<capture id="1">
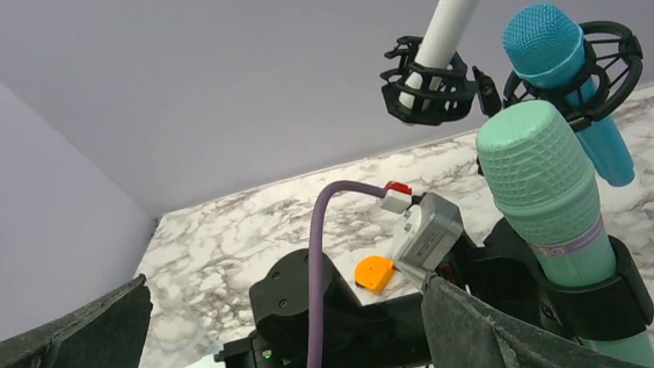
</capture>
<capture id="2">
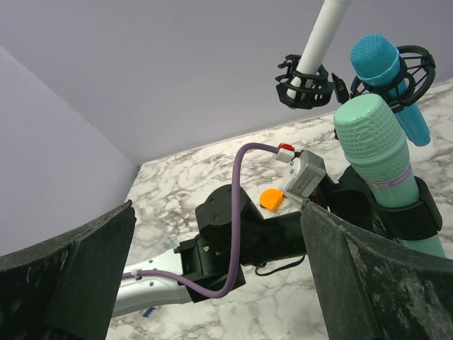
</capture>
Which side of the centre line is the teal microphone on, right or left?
right

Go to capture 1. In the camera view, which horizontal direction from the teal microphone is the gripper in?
left

